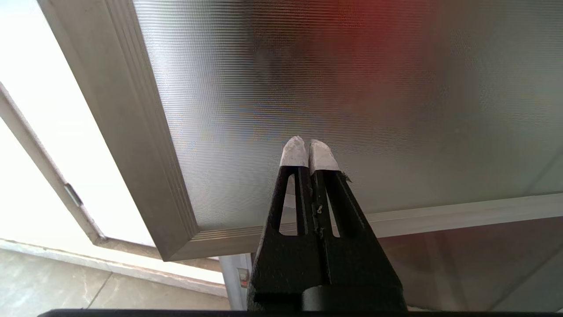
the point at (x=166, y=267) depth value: 108.4 cm
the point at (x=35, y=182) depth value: 89.9 cm
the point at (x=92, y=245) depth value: 109.7 cm
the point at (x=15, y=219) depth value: 109.6 cm
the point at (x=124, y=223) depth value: 100.9 cm
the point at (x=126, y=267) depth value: 114.9 cm
